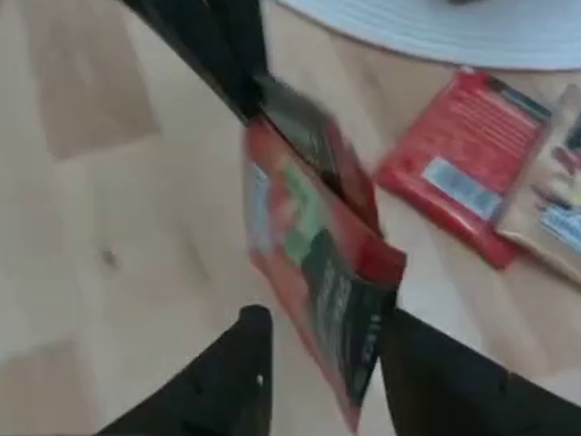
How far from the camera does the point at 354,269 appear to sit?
4.14 inches

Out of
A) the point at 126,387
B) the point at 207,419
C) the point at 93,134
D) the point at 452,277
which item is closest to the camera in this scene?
the point at 207,419

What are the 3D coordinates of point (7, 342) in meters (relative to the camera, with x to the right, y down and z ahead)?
(-0.103, 0.045, 0.182)

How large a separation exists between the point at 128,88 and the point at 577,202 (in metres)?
0.193

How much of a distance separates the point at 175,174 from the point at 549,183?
149mm

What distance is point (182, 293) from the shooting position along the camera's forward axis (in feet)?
0.629

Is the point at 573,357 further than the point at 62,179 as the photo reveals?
No

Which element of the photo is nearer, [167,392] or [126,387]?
[167,392]

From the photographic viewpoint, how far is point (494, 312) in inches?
7.55

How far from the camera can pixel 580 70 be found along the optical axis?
9.47 inches

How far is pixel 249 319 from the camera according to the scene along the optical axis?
9.9cm

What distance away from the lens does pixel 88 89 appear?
9.03 inches

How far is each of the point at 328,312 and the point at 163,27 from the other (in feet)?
0.269

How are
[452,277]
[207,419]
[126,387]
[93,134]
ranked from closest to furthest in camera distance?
[207,419] < [126,387] < [452,277] < [93,134]

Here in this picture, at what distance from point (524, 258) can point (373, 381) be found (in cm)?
7.7

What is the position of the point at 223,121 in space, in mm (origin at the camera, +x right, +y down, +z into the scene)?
(-29, -41, 224)

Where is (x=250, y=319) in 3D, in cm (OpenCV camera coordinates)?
(-0.8, 2.0, 9.9)

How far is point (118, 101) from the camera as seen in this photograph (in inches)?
8.95

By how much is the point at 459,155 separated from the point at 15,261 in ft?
0.594

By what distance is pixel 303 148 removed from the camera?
0.117m

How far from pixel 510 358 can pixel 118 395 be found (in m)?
0.139

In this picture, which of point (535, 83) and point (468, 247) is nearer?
point (468, 247)

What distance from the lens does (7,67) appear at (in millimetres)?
234
